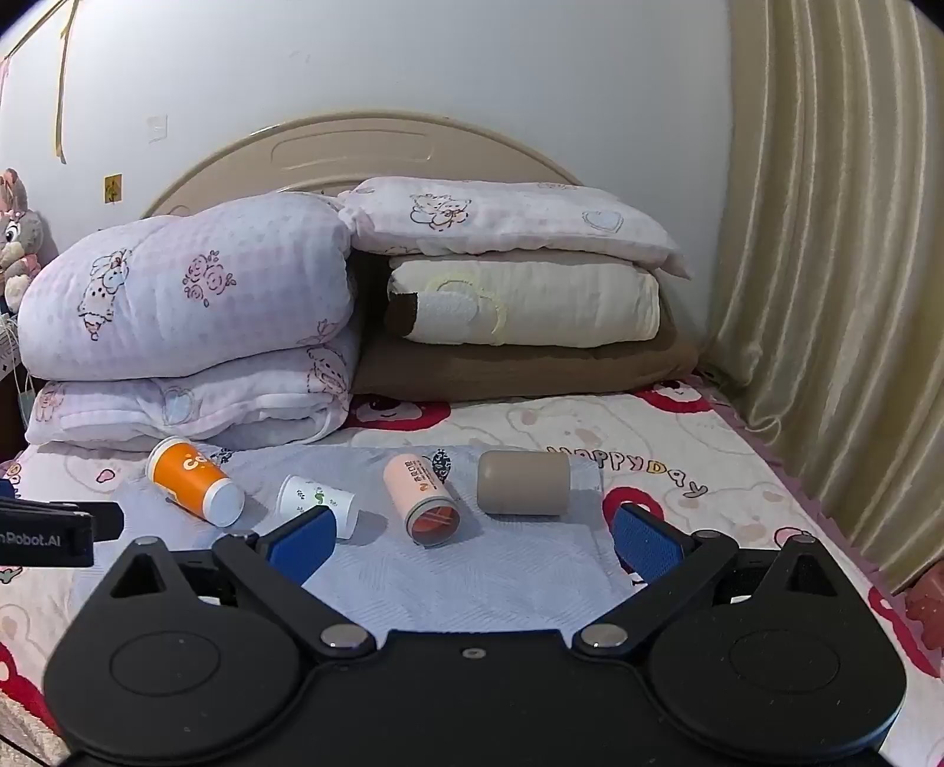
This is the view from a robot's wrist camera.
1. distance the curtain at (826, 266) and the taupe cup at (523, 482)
34.9 inches.
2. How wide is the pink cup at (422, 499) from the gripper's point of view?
2.2 inches.
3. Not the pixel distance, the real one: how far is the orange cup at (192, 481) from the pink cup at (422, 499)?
11.0 inches.
